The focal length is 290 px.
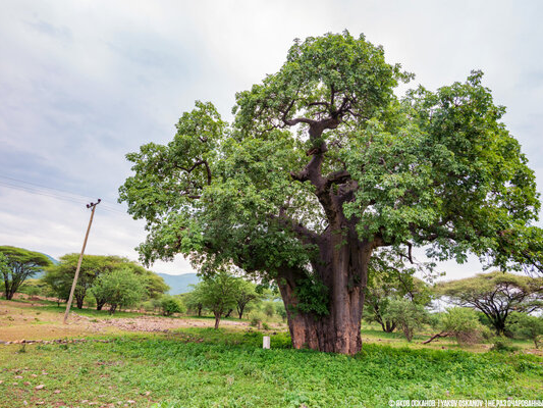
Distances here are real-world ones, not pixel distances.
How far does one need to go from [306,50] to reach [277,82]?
146cm

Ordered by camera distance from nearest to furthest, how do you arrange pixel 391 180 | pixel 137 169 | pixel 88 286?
pixel 391 180, pixel 137 169, pixel 88 286

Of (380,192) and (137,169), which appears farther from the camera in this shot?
(137,169)

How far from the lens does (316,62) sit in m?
10.0

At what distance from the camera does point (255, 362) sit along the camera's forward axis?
8.17m

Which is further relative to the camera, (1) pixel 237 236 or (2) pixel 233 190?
(1) pixel 237 236

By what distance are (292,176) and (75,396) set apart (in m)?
8.98

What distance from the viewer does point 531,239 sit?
338 inches

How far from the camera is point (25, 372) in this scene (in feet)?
21.9

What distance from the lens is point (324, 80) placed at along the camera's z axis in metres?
9.71

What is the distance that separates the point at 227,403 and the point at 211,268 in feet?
21.7

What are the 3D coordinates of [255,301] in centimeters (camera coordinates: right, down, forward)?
(-242, 1434, 4260)

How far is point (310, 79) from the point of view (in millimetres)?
9918

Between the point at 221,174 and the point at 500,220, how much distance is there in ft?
29.3

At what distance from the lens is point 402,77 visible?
35.7 feet

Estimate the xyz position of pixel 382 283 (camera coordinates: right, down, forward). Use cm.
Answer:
(677, 481, 1760)

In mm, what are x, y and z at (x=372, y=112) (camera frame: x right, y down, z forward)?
(3705, -3357, 10603)

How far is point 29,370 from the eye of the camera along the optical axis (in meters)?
6.86

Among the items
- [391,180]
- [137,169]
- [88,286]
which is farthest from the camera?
[88,286]

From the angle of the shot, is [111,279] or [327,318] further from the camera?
[111,279]

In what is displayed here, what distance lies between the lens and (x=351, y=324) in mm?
11474

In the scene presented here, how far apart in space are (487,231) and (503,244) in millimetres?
887

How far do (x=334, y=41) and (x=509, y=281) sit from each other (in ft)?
93.8
